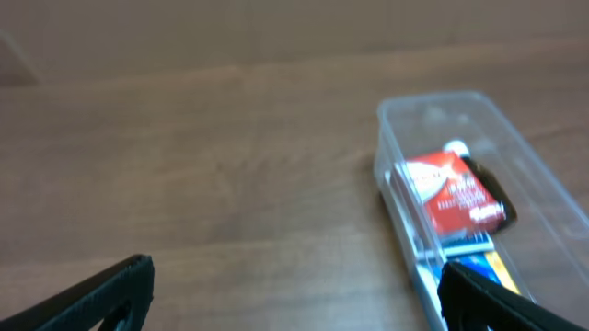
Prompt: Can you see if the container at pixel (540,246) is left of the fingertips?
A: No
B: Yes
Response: A

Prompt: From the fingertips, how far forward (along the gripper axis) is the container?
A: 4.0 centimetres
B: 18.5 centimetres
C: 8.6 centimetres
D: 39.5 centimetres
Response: B

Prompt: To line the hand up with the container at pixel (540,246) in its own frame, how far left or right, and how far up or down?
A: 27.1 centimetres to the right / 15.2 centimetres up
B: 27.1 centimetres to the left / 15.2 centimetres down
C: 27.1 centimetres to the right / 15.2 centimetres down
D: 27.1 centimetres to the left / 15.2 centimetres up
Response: C

